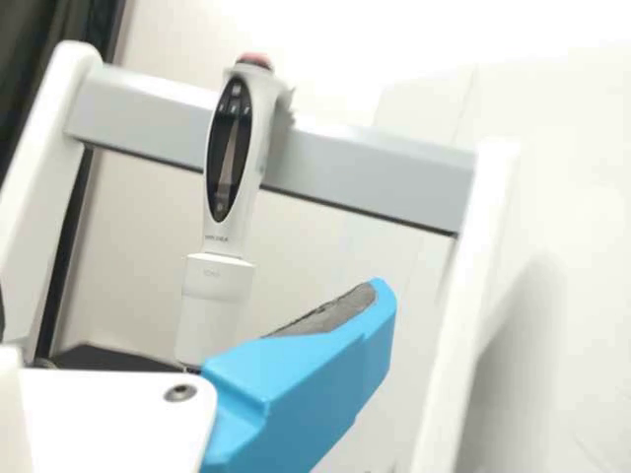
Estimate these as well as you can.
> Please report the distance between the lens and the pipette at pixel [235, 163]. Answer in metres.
It's roughly 0.233 metres from the lens.
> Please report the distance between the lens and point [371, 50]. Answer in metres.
Depth: 0.967 metres.
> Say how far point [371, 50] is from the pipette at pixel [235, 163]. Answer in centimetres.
That's roughly 84.0 centimetres.
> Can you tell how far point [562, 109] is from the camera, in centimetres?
Roughly 29.3 centimetres.
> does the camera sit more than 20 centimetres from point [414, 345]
Yes.
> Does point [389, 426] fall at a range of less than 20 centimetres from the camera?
No.
